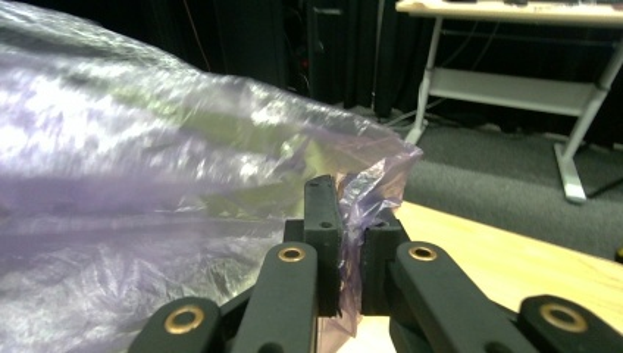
Looking at this photo, would you say pixel (531, 199) is nearer to the camera than pixel (407, 65)? Yep.
Looking at this photo, would you say pixel (594, 66) is nearer to the camera than pixel (523, 138)? Yep.
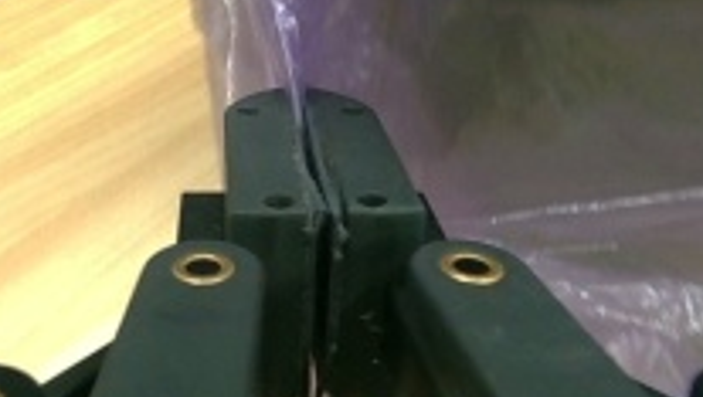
Looking at this photo, would you say pixel (120, 86) is nearer to the camera than pixel (395, 296)? Nope.
Looking at this photo, would you say pixel (28, 62) is nearer to the camera than pixel (307, 337)? Nope.
